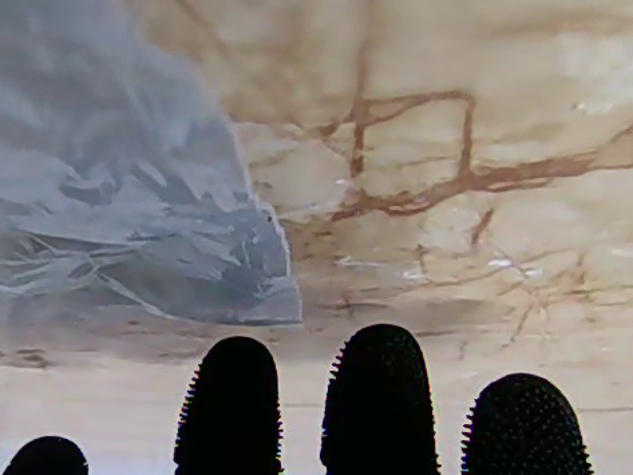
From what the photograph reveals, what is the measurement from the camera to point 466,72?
0.264ft

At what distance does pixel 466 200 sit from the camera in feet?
0.35

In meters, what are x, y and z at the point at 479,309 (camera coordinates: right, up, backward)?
(0.029, -0.014, -0.146)

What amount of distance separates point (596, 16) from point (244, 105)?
0.03 m

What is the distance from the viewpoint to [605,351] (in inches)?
6.62

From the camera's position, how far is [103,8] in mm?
68

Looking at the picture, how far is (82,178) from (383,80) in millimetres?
43

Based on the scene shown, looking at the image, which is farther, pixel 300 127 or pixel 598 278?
pixel 598 278

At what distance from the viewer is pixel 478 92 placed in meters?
0.08

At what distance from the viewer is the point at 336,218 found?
110mm

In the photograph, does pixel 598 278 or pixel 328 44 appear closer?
pixel 328 44

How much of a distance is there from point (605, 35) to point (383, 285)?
66mm

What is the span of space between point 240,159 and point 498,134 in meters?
0.03

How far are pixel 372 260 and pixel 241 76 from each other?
0.172 feet

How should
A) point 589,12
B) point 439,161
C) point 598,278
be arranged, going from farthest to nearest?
point 598,278
point 439,161
point 589,12

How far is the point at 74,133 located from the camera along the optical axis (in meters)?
0.09

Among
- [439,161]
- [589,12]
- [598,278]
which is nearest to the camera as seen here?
[589,12]

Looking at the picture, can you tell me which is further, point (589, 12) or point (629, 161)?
point (629, 161)

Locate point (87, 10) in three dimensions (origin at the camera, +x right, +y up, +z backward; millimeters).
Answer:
(-22, 22, -68)

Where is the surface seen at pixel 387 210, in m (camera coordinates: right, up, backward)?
(0.009, 0.004, -0.108)

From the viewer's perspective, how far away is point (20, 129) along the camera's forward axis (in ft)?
0.28

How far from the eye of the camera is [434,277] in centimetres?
13.2
